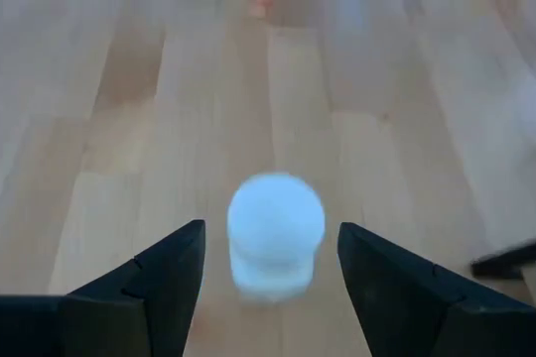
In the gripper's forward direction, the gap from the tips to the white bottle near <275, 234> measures 10 mm.
